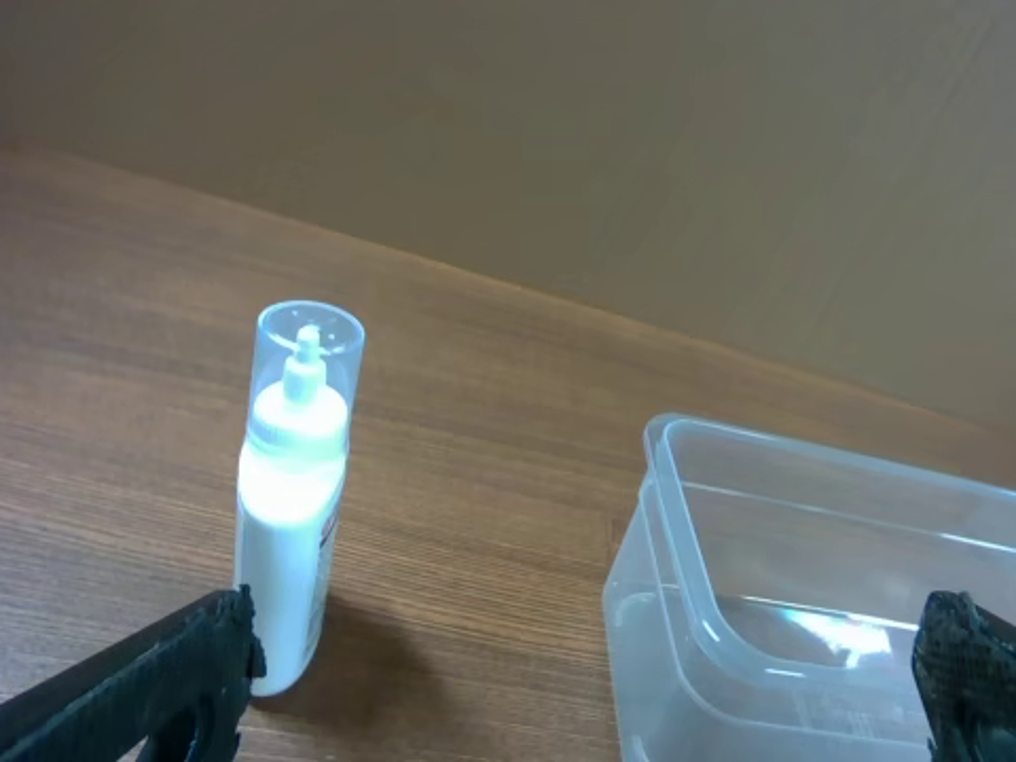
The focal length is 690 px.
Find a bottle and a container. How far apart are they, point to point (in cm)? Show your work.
Bottle: at (307, 346), depth ≈ 19.8 cm
Container: at (796, 538), depth ≈ 34.5 cm
Difference in the image plane ≈ 20.5 cm
Depth difference = 34.5 - 19.8 = 14.7 cm
Straight-line distance = sqrt(difference in the image plane^2 + depth difference^2) = sqrt(20.5^2 + 14.7^2) = 25.2 cm
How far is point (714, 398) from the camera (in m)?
0.55
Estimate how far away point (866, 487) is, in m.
0.33
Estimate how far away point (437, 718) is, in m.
0.25
